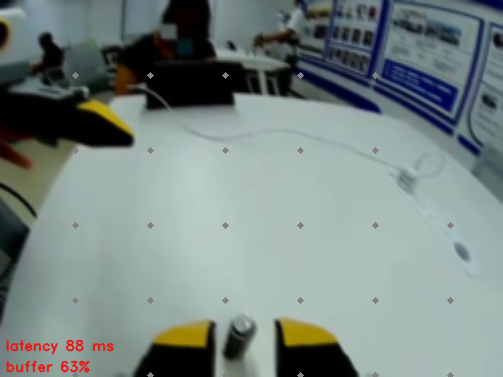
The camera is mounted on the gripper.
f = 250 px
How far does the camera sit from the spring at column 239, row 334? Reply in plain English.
I'd estimate 115 millimeters.
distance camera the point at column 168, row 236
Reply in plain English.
235 millimeters from the camera.
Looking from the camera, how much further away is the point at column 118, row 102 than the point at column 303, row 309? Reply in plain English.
Roughly 394 millimeters farther from the camera.
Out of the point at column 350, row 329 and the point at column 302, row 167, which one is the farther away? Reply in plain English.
I'd go with the point at column 302, row 167.
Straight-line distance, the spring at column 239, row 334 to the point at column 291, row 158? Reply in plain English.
roughly 335 millimeters
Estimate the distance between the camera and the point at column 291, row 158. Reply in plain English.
It's 414 millimeters away.
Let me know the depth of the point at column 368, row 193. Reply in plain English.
Looks like 364 millimeters.
